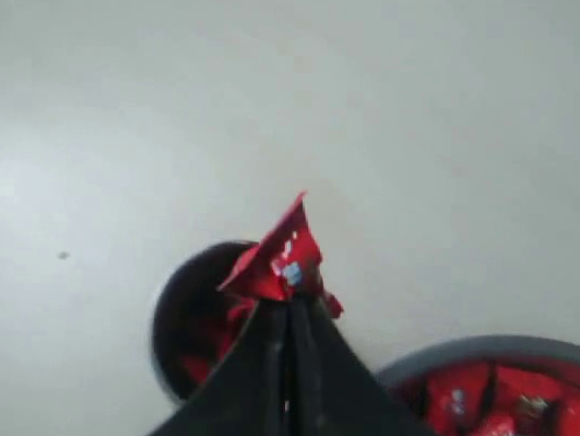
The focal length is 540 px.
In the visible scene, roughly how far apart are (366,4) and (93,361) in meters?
0.289

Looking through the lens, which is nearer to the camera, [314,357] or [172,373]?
[314,357]

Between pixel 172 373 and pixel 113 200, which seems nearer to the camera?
pixel 172 373

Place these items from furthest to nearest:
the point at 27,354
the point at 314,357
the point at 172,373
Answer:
1. the point at 27,354
2. the point at 172,373
3. the point at 314,357

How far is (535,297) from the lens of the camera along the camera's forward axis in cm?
28.8

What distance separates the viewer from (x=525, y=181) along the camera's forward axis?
1.042ft

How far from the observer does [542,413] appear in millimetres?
239

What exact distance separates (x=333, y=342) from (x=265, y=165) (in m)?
0.233

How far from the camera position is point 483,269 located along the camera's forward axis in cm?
29.4

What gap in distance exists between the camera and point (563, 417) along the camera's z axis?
9.39 inches

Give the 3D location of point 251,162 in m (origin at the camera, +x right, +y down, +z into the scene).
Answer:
(-0.023, -0.033, 0.320)

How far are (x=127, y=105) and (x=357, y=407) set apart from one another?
30.0 cm

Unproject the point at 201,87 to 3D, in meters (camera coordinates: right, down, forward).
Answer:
(-0.057, -0.084, 0.344)

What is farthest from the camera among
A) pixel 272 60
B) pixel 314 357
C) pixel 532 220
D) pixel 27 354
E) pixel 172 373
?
pixel 272 60

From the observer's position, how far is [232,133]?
1.079 feet

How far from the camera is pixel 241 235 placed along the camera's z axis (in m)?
0.300

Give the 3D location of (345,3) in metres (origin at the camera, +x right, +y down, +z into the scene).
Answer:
(0.040, -0.153, 0.378)

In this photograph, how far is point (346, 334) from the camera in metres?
0.278

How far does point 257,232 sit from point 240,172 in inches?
1.58

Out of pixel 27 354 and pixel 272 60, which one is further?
pixel 272 60

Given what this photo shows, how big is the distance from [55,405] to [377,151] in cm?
21.8

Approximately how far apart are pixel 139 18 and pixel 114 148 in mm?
107

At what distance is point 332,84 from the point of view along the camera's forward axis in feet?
1.137
